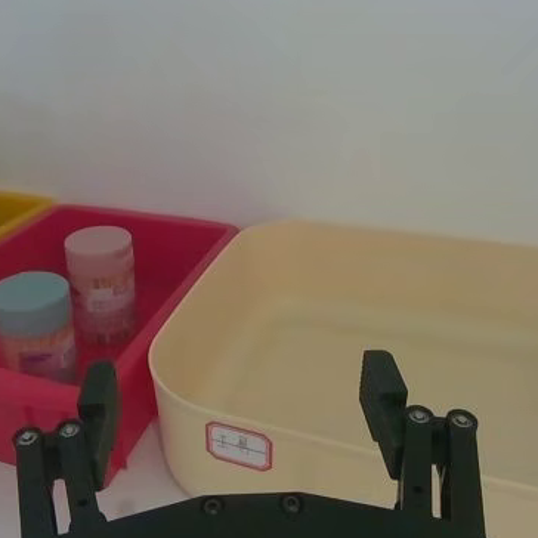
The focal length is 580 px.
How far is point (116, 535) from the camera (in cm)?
11.0
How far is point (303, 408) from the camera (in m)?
0.389
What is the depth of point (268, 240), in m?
0.474
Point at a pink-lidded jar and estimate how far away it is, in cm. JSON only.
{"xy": [101, 257], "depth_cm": 41.1}
